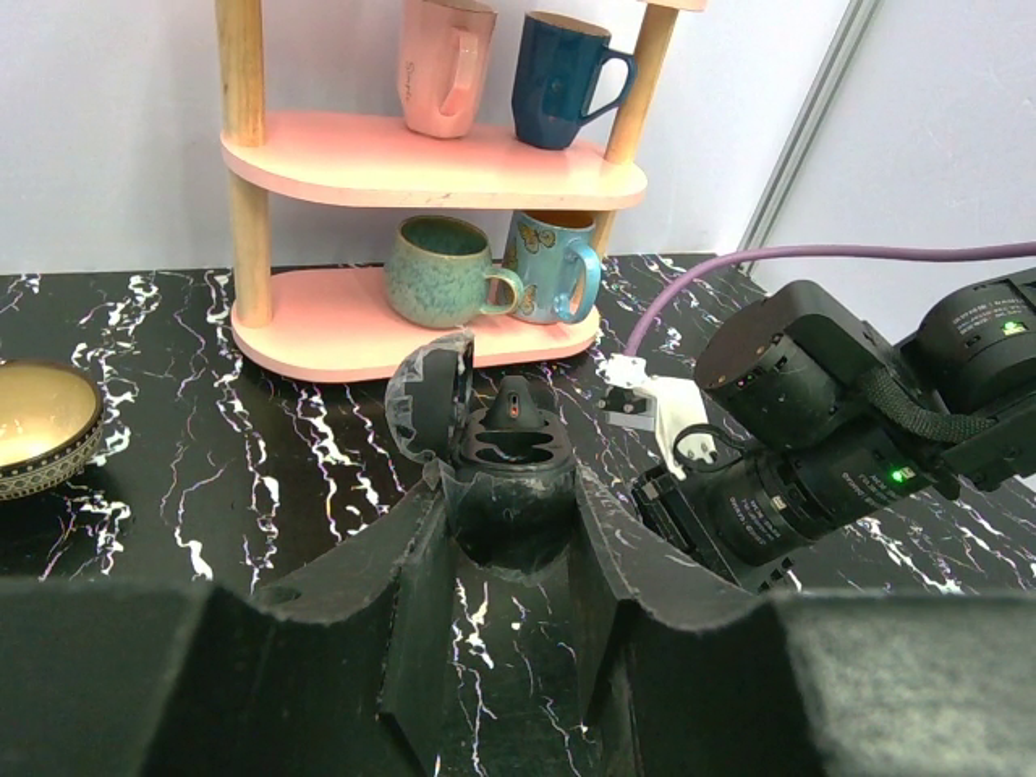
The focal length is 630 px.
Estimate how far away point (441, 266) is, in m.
0.583
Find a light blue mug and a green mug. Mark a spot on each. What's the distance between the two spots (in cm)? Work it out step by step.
Light blue mug: pixel (547, 254), depth ≈ 63.1 cm
Green mug: pixel (441, 271), depth ≈ 58.6 cm
Offset across the image ≈ 10.4 cm
Depth offset = 63.1 - 58.6 = 4.5 cm
Straight-line distance = sqrt(offset across the image^2 + depth offset^2) = sqrt(10.4^2 + 4.5^2) = 11.3 cm
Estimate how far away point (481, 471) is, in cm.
11.3
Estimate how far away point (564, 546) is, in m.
0.102
